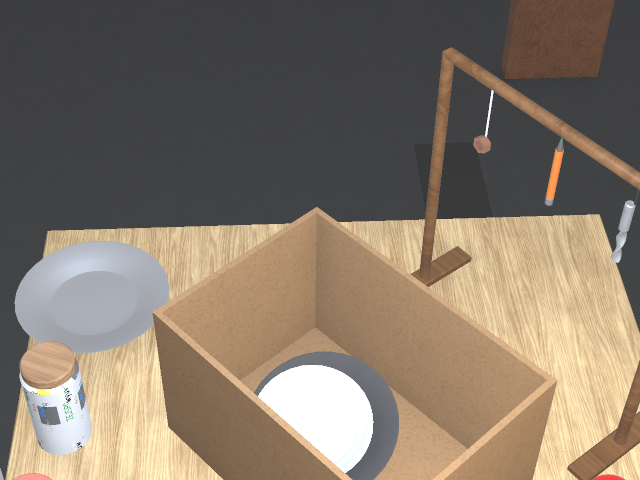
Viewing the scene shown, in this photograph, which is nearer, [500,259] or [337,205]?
[500,259]

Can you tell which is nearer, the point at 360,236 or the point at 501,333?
the point at 501,333

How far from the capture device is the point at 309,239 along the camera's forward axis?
143.8cm

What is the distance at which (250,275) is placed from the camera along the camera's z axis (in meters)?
1.385

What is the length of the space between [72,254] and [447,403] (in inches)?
23.61

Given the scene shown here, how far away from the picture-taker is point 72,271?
1.634m

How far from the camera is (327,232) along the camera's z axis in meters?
1.420

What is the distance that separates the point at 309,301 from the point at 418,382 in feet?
0.624

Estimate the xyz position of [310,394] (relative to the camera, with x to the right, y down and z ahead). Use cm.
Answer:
(-1.2, 19.4, 141.8)

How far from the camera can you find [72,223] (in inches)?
119.81

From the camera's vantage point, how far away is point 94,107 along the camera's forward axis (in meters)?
3.404

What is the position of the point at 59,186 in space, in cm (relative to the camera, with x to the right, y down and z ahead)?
(-72.5, -14.9, 314.9)

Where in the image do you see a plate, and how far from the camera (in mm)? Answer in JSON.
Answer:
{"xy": [91, 296], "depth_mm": 1603}

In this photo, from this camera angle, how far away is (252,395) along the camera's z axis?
1211 millimetres

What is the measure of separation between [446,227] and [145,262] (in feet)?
1.494

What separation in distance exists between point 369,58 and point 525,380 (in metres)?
2.452

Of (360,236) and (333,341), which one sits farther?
(360,236)

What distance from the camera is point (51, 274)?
1.623m
